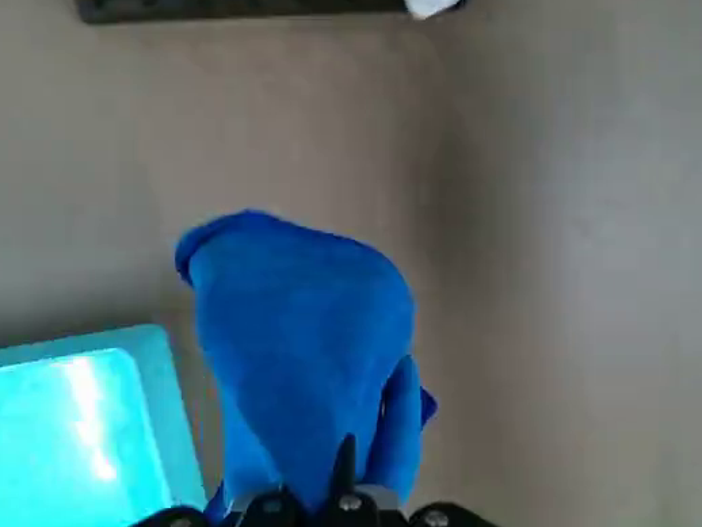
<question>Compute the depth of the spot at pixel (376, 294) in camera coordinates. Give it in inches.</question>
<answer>~7.1 inches</answer>
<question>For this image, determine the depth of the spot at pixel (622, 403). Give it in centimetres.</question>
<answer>~50.4 centimetres</answer>
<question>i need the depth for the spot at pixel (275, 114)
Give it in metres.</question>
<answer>~0.446 metres</answer>
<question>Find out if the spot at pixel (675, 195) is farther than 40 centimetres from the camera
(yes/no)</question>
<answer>yes</answer>
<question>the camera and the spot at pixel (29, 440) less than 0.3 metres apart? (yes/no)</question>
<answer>no</answer>
